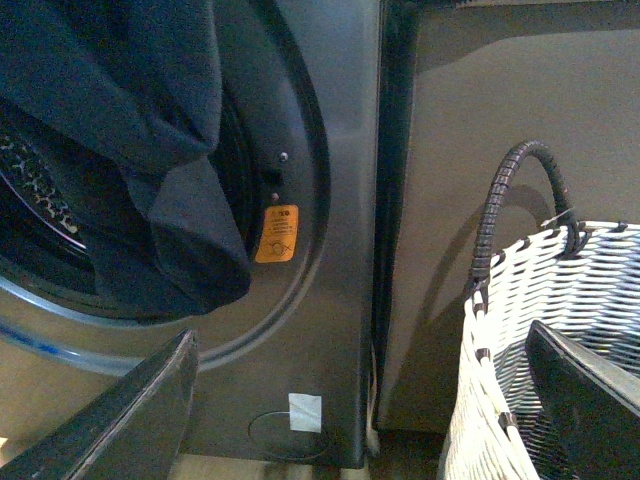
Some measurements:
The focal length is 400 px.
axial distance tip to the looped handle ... 19.5 cm
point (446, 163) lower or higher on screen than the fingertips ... higher
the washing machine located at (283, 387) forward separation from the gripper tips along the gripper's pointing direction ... 25.6 cm
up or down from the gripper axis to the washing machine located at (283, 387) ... down
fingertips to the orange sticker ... 27.9 cm
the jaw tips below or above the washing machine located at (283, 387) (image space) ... above
